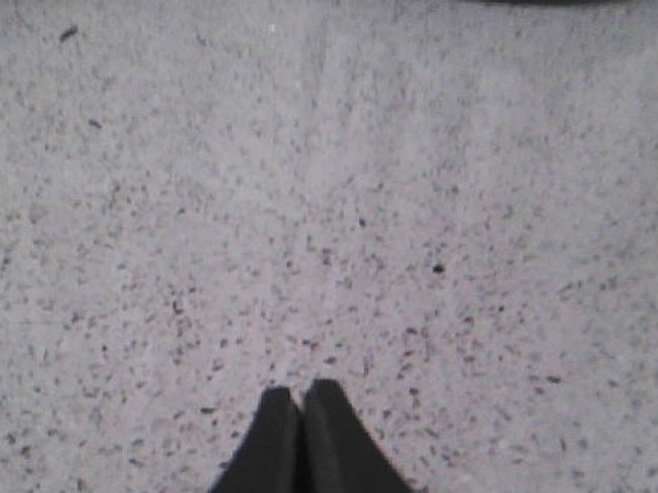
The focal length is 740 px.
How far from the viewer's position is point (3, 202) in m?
0.215

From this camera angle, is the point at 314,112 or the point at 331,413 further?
the point at 314,112

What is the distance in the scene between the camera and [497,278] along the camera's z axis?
199 mm

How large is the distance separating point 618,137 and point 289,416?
0.642 ft

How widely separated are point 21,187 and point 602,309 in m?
0.169

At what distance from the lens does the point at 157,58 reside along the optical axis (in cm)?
28.9

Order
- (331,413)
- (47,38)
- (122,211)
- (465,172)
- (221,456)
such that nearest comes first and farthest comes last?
1. (331,413)
2. (221,456)
3. (122,211)
4. (465,172)
5. (47,38)

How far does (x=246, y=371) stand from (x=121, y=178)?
0.286ft

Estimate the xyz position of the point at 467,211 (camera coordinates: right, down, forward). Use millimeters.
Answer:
(41, -10, 221)

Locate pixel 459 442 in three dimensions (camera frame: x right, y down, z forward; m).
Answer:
(0.028, 0.042, 0.159)

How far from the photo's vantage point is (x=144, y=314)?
0.183 m

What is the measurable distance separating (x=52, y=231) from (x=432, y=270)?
107mm

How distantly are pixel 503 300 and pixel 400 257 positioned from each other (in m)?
0.030

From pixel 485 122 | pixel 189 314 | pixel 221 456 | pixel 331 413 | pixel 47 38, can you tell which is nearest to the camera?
pixel 331 413

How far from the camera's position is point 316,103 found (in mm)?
267

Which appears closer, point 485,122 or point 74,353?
point 74,353

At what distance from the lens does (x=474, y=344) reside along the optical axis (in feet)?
0.593

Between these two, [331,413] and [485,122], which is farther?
[485,122]

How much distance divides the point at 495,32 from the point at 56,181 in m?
0.193

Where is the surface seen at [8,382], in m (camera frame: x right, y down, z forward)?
(-0.072, 0.031, 0.166)

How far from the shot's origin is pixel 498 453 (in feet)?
0.517

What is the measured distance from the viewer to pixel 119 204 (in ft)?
0.713

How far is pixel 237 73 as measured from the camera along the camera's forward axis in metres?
0.283
